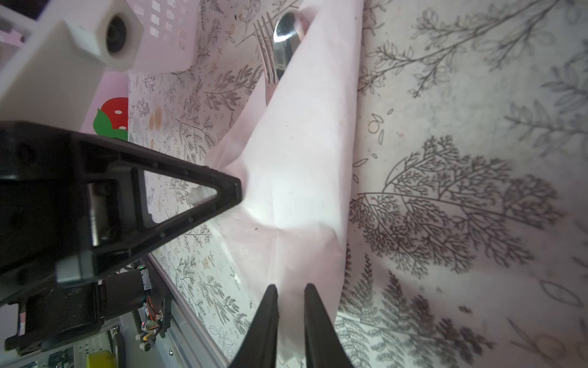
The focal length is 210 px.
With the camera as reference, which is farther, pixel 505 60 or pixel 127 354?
pixel 127 354

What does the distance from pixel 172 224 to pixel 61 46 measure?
9.3cm

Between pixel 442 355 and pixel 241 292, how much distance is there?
151 mm

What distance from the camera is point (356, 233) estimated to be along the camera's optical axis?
0.113 metres

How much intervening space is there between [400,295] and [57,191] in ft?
0.537

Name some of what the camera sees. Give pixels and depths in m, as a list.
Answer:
- fork (267, 51): 0.160 m
- spoon (286, 28): 0.122 m

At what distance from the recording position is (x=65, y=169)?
0.298 ft

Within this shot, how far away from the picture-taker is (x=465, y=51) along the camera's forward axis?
82 mm

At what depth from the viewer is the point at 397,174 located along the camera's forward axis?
3.89 inches

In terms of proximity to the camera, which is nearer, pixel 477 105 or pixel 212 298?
pixel 477 105

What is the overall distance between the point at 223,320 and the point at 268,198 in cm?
16.1

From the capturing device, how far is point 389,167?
0.331ft

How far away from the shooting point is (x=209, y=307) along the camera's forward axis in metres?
0.230

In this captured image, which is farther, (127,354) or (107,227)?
(127,354)

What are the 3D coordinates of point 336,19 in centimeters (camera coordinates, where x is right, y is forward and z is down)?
(2.3, 10.4, -7.6)

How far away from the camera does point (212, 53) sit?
0.716ft

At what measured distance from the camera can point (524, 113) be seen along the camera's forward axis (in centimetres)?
7.1

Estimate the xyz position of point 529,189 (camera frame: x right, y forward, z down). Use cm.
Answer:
(8.2, 7.1, 0.3)
